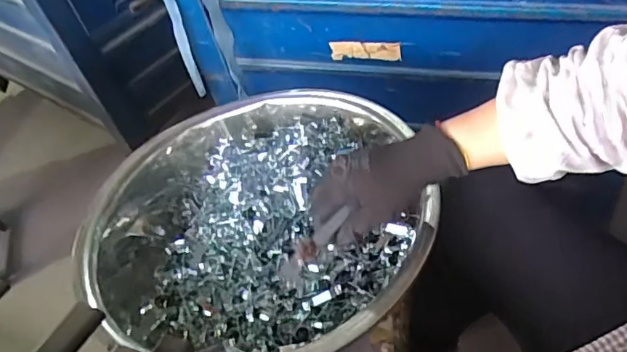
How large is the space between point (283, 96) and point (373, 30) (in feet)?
0.894

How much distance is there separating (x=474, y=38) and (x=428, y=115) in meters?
0.170

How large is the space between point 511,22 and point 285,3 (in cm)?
36.9

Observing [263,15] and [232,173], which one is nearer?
[232,173]

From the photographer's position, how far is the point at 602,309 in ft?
1.732

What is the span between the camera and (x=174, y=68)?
5.265 feet

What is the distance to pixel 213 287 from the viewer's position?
552 mm

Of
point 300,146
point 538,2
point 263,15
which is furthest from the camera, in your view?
point 263,15

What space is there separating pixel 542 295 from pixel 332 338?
25.6cm

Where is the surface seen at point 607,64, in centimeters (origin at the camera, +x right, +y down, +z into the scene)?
(23.1, -8.8, 39.2)

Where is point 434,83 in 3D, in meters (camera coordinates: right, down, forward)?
(0.215, -0.164, 0.919)

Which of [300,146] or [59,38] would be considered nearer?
[300,146]

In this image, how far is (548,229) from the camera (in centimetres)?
53.3

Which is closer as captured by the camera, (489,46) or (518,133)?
(518,133)

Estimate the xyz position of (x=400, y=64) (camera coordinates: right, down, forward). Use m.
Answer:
(0.155, -0.195, 0.919)

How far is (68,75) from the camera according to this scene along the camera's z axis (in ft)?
4.896

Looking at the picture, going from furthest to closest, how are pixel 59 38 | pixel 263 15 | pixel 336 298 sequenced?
pixel 59 38, pixel 263 15, pixel 336 298

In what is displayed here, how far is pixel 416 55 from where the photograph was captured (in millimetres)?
903

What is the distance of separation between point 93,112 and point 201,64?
696 mm

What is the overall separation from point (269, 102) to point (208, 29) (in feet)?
1.080

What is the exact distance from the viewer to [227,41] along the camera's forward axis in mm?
986

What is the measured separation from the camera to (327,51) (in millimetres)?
953

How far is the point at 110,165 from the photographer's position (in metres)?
1.722
